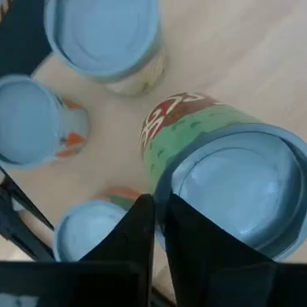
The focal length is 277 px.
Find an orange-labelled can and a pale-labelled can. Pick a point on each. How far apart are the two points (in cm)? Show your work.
Orange-labelled can: at (22, 119), depth ≈ 20.3 cm
Pale-labelled can: at (103, 39), depth ≈ 15.9 cm
Gap across the image ≈ 7.6 cm
Depth gap = 20.3 − 15.9 = 4.4 cm
Total distance = √(gap across the image² + depth gap²) = √(7.6² + 4.4²) = 8.8 cm
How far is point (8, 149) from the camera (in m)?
0.20
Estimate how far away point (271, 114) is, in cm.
20.9
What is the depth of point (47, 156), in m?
0.19
